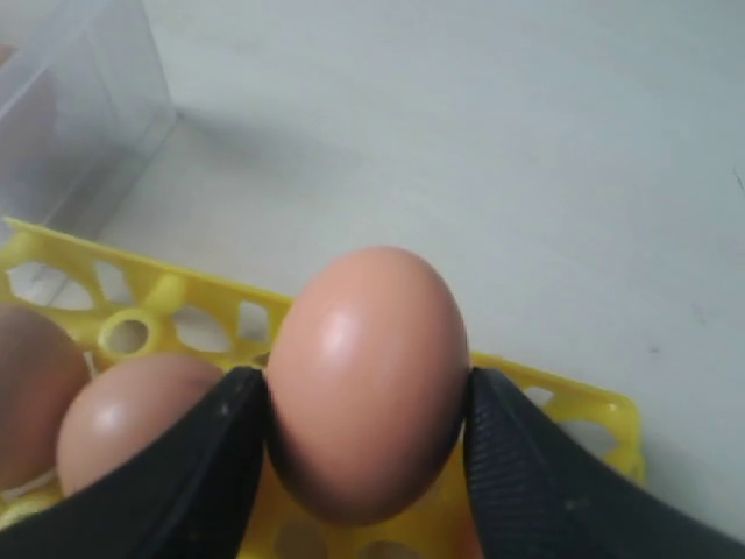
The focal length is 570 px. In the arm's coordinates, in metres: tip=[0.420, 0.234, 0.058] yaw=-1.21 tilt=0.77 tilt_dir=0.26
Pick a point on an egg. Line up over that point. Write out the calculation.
Egg: pixel (367, 351)
Where the gripper would land: (368, 406)
Error right in the picture ≈ -0.003 m
Error up in the picture ≈ 0.006 m
Picture right, in the arm's axes = (cos(yaw), sin(yaw)) = (cos(-1.21), sin(-1.21)) = (0.353, -0.936)
Picture up, in the arm's axes = (-sin(yaw), cos(yaw)) = (0.936, 0.353)
Move = error right * picture right + error up * picture up = -0.003 * (0.353, -0.936) + 0.006 * (0.936, 0.353) = (0.005, 0.005) m
Target = tip + move = (0.420, 0.234) + (0.005, 0.005) = (0.425, 0.239) m
Distance to move = sqrt(0.005^2 + 0.005^2) = 0.007 m
Already lined up (within 0.02 m)? 0.007 < 0.02, so yes
